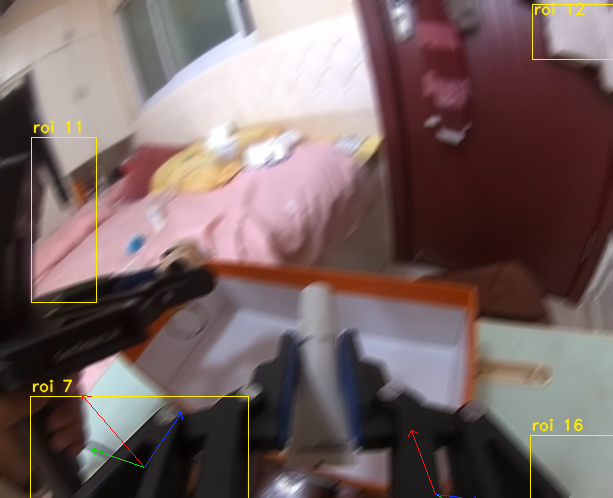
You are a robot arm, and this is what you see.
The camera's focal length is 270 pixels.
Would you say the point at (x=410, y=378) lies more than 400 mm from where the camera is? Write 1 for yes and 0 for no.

0

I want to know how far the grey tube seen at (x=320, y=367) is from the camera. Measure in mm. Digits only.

98

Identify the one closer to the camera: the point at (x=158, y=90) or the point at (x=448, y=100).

point at (x=448, y=100)

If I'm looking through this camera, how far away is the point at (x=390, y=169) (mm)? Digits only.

821

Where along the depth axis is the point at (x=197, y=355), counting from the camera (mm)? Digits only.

237

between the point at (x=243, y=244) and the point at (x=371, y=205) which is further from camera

point at (x=371, y=205)

